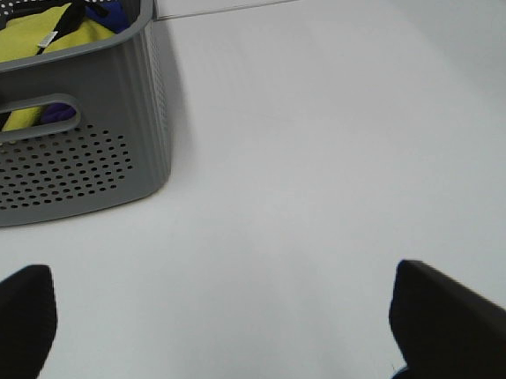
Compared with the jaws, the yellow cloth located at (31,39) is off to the left.
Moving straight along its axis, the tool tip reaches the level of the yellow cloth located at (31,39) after 38.9 cm.
